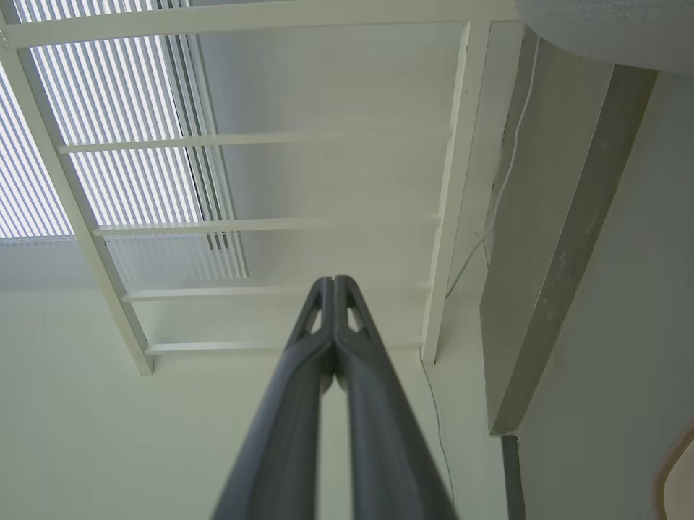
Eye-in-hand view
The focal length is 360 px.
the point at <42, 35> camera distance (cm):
56
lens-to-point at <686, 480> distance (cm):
39
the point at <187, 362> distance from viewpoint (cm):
99
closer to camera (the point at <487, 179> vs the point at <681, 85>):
point at <681, 85>
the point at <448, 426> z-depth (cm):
97
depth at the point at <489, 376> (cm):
98
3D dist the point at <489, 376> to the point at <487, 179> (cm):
52
